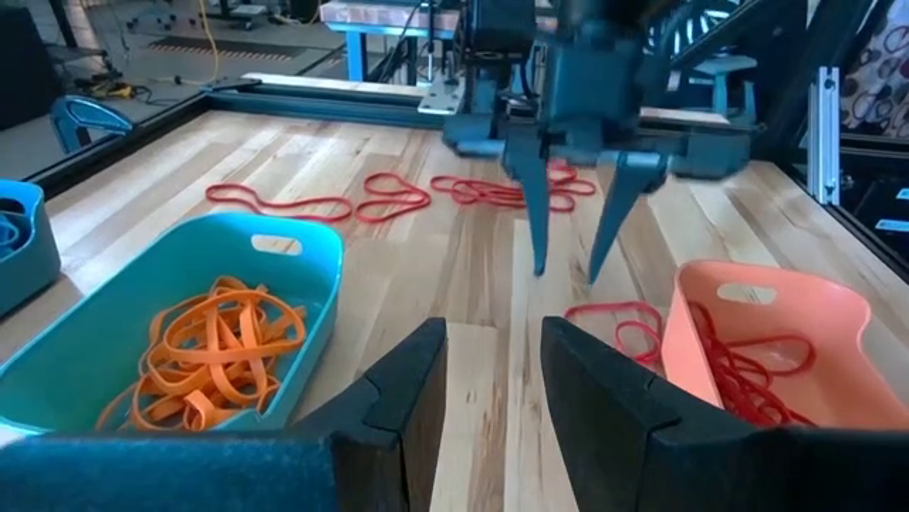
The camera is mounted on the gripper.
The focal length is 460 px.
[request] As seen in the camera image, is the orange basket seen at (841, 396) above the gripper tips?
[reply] no
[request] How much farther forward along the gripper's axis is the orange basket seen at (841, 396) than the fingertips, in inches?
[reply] approx. 4.4in
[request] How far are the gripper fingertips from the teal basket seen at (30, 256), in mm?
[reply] approx. 329mm
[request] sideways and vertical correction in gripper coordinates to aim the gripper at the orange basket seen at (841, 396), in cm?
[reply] right by 19.7cm / down by 9.8cm
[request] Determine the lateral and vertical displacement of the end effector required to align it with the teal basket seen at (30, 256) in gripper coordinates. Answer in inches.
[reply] left by 10.9in / down by 1.6in
